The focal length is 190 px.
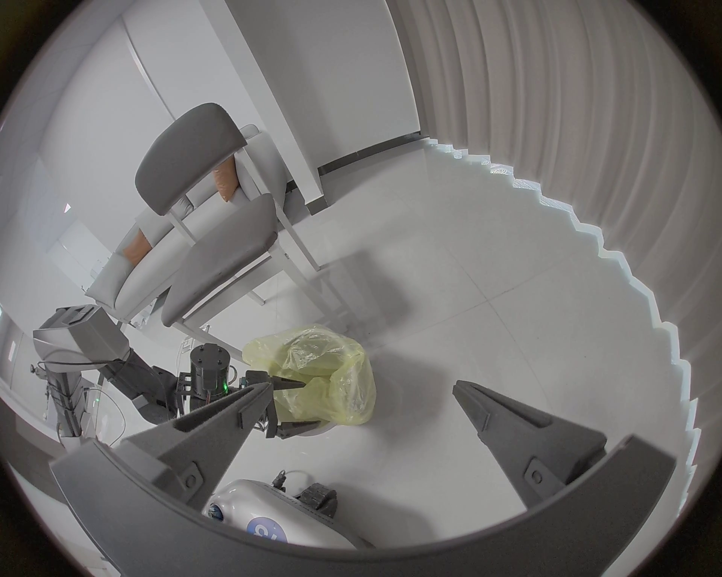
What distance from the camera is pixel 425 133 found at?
153.8 centimetres

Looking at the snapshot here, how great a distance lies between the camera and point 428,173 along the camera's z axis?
117.4 centimetres

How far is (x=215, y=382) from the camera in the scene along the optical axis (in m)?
0.210

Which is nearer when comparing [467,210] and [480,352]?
[480,352]

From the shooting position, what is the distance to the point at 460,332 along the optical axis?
0.553 meters

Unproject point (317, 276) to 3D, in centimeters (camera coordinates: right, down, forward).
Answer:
(-20.0, -5.9, 90.2)

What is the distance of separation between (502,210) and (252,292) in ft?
4.196

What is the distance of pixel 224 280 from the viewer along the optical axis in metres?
0.357

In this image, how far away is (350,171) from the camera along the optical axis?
1580mm

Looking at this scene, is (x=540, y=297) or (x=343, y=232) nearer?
(x=540, y=297)

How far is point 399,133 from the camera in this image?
5.115 ft

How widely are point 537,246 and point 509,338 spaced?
436mm

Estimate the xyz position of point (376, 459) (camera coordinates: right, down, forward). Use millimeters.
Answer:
(42, 459, 420)

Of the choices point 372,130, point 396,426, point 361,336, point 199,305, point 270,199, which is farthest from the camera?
point 372,130

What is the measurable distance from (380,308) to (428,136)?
73.42 inches

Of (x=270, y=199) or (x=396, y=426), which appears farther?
(x=270, y=199)

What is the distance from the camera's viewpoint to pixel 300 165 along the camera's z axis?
40.79 inches

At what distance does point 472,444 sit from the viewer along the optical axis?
0.369 meters

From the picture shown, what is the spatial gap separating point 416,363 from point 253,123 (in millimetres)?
2028

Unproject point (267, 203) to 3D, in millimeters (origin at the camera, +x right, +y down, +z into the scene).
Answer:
(-265, -244, 494)

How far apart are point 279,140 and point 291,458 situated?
1457mm

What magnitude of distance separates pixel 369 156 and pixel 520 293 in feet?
5.911

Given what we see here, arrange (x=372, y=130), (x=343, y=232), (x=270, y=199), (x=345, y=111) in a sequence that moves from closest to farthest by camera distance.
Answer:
(x=270, y=199), (x=343, y=232), (x=345, y=111), (x=372, y=130)
